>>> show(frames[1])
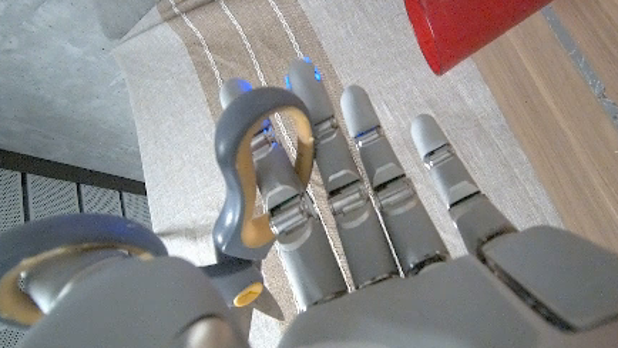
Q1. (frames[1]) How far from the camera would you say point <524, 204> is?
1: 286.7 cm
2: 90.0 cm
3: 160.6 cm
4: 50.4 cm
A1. 4

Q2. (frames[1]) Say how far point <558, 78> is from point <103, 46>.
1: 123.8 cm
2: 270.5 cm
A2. 1

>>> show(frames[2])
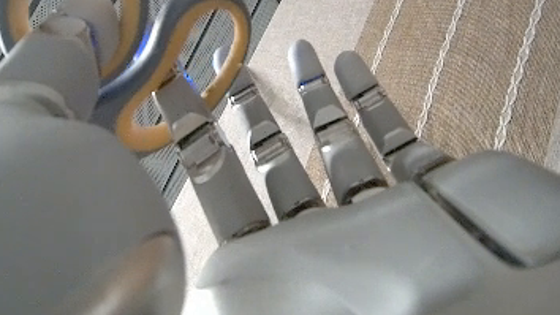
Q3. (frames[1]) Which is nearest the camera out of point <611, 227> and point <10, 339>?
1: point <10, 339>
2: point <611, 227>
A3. 2

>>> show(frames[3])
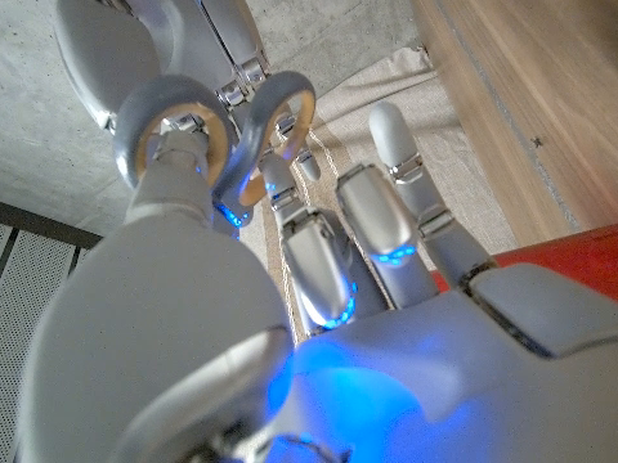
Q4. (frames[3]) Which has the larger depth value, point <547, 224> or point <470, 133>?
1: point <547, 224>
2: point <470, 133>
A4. 2

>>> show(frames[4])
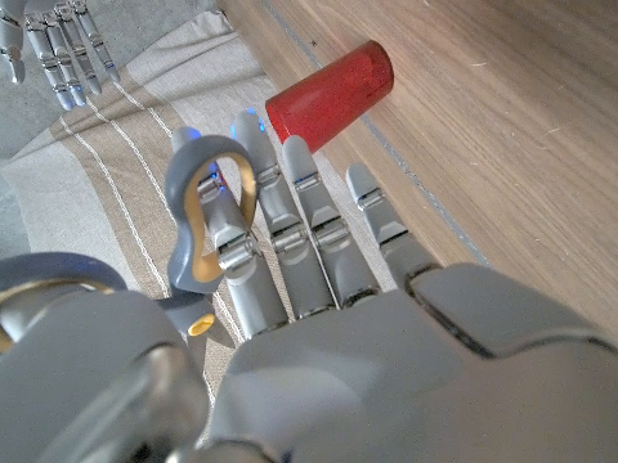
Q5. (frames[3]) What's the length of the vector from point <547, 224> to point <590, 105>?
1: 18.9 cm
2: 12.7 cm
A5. 1

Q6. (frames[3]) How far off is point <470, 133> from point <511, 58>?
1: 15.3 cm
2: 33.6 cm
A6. 2

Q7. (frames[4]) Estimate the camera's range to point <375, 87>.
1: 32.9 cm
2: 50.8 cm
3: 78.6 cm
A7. 1

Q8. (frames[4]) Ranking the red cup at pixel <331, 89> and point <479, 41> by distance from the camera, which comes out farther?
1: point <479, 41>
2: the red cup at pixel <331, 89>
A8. 2

